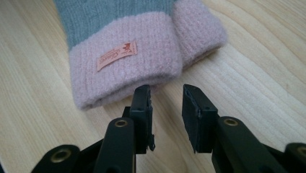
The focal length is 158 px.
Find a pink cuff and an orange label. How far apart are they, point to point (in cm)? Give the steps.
Pink cuff: pixel (126, 76), depth ≈ 10.6 cm
Orange label: pixel (118, 55), depth ≈ 11.1 cm
Offset across the image ≈ 1.6 cm
Depth offset = 11.1 - 10.6 = 0.5 cm
Straight-line distance = sqrt(offset across the image^2 + depth offset^2) = sqrt(1.6^2 + 0.5^2) = 1.7 cm
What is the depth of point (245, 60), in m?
0.128
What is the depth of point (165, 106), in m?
0.127
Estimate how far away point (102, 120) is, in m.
0.130
